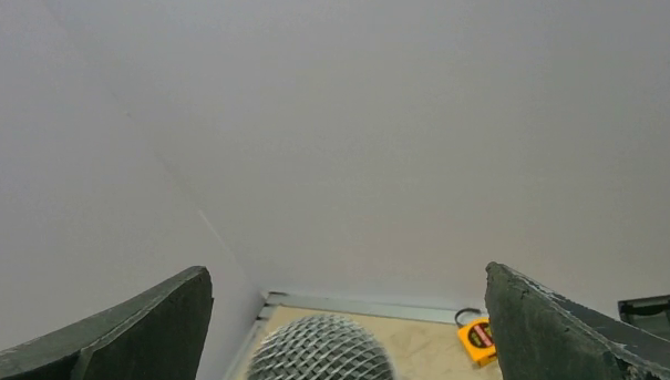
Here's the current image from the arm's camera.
From where the camera is, is the spot at (48, 33) the more distant one compared to the spot at (527, 113)? (Y/N) Y
Next: depth of the spot at (474, 371) minus depth of the spot at (624, 21). 239 mm
Please report the distance between the lens and the spot at (497, 211). 540 mm
Distance, the spot at (474, 371) to the spot at (132, 30)? 591 mm
So how far away from us is the spot at (132, 30) in this picture? 575 mm
Estimate how far the spot at (527, 113) lies from the spot at (624, 21) in the physical scene. 108 mm
What's the depth to the spot at (250, 81)? 557 mm
